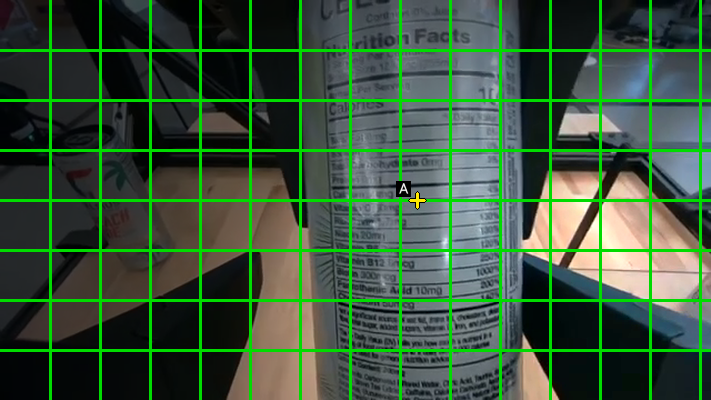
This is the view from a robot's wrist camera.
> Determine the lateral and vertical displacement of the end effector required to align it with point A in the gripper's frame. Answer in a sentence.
The offset is 0.3 cm to the right and 2.9 cm up.
